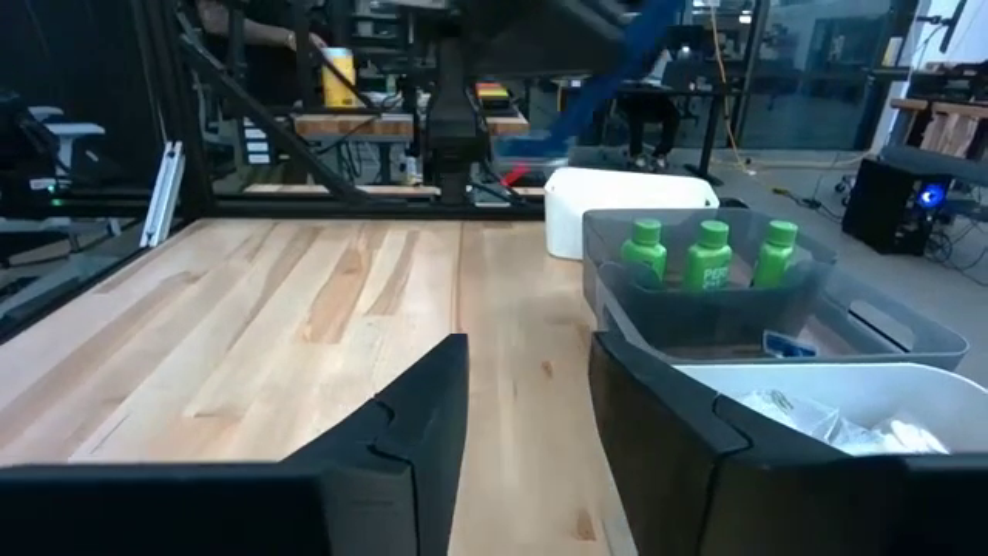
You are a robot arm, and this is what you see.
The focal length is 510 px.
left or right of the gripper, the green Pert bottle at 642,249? right
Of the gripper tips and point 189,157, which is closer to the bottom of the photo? the gripper tips
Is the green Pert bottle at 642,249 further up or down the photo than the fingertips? up
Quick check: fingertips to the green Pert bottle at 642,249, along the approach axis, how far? about 302mm
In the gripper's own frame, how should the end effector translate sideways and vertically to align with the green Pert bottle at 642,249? 113mm right / 71mm down
